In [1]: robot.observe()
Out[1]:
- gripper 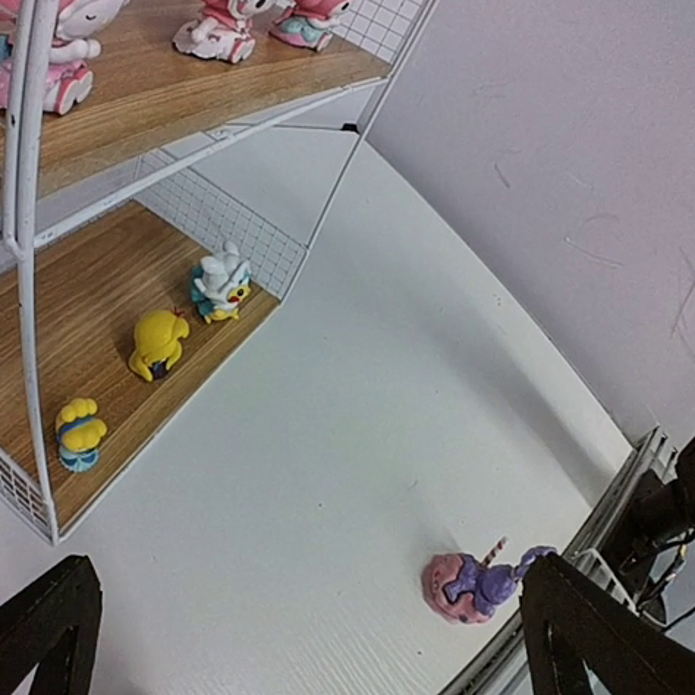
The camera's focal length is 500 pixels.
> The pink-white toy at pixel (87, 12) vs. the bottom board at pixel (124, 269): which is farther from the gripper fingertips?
bottom board
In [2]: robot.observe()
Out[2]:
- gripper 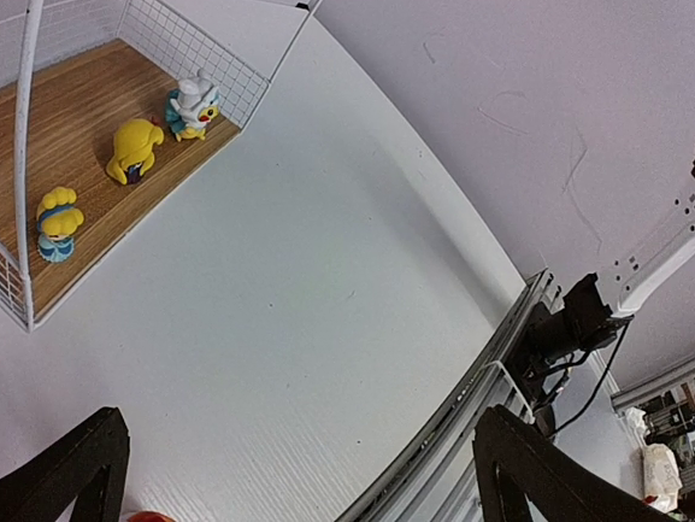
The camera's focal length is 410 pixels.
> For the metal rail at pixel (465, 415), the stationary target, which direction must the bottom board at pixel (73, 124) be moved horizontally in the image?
right
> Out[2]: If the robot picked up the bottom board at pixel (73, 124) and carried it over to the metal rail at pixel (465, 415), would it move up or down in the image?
down
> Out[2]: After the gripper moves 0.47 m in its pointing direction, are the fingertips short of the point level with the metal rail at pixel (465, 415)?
No.
